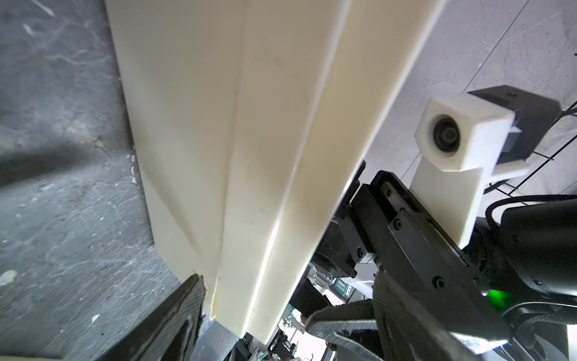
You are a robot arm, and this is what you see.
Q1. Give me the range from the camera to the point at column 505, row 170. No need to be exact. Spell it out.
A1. Ten centimetres.

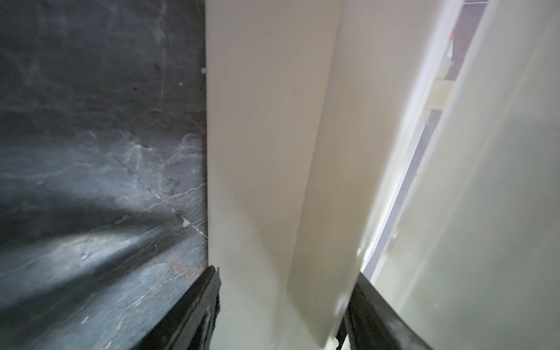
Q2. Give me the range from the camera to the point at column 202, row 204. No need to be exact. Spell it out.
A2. Ten centimetres.

